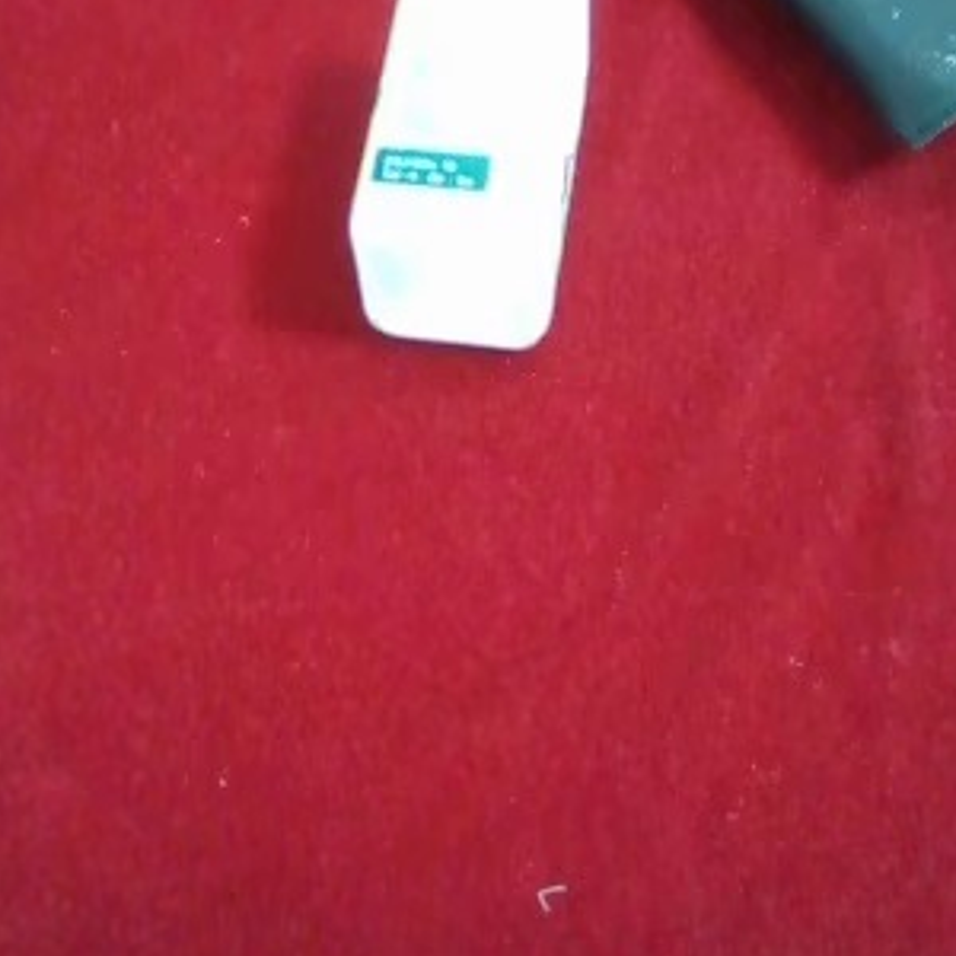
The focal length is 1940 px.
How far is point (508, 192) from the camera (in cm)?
39.5
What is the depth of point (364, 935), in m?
0.36
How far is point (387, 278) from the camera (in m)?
0.41
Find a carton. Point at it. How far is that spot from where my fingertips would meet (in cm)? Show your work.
Where the fingertips would meet: at (451, 787), depth ≈ 12.0 cm
Carton: at (470, 148), depth ≈ 40.1 cm
Ahead = object depth − fingertip depth = 40.1 − 12.0 = 28.1 cm
Right of the fingertips ≈ 1.2 cm
Down from the fingertips ≈ -6.7 cm
Distance = √(ahead² + right² + down²) = √(28.1² + 1.2² + (-6.7)²) = 28.9 cm
